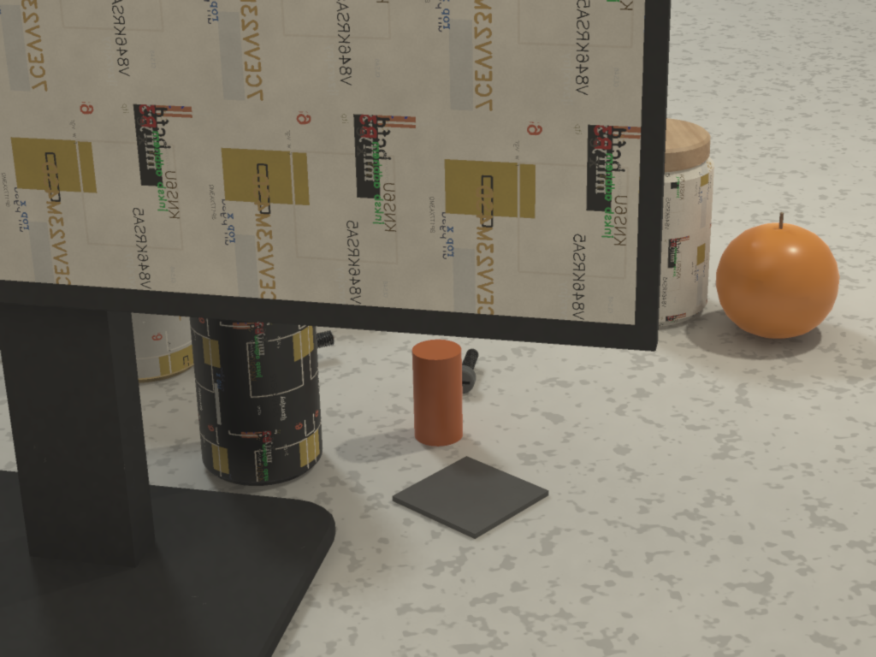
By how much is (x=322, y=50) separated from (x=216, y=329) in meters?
0.229

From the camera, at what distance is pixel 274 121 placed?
65.3 centimetres

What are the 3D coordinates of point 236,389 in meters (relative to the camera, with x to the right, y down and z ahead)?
(-0.104, 0.032, 0.836)

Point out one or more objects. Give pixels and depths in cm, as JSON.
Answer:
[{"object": "tile", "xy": [470, 496], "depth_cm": 84.2}, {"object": "cylinder", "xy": [437, 392], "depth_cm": 88.6}]

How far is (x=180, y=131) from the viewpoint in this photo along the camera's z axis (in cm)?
66.4

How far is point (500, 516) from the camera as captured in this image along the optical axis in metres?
0.823

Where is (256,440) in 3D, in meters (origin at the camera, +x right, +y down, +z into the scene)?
(-0.095, 0.059, 0.847)

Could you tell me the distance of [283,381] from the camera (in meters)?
0.839

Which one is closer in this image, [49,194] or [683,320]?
[49,194]

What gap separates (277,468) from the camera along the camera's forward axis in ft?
2.810

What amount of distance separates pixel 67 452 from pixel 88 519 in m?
0.036

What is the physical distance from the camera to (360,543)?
2.649ft

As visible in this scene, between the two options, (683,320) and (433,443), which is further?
(683,320)

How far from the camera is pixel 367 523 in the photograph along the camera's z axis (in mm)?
826

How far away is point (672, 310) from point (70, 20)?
0.497m

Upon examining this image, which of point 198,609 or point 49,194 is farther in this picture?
point 198,609

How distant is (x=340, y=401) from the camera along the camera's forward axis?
0.954 m

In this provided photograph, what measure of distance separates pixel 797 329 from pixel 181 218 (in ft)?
1.515
